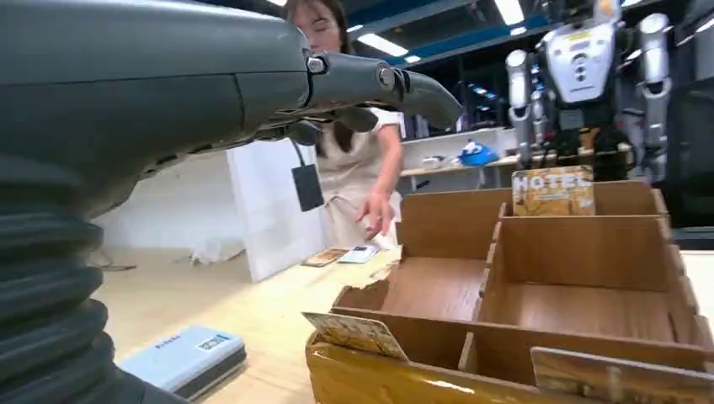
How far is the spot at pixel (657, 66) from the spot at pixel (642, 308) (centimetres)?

Somewhere around 189.5 centimetres.

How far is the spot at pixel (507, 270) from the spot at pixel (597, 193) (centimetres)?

Somewhere around 8.8 centimetres.

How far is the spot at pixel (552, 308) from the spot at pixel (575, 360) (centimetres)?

Somewhere around 12.1 centimetres.

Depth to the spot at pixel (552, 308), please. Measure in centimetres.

The depth is 25.3 centimetres.

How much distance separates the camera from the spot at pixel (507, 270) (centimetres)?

28.7 centimetres.

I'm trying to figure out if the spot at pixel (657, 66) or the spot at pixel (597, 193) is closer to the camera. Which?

The spot at pixel (597, 193), I think.

